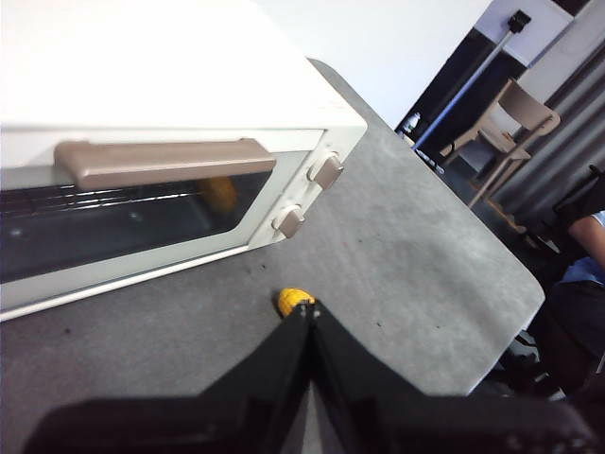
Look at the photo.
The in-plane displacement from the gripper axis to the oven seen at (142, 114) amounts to 9.3 cm left and 4.6 cm up.
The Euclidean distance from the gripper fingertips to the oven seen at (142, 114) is 17.4 cm.
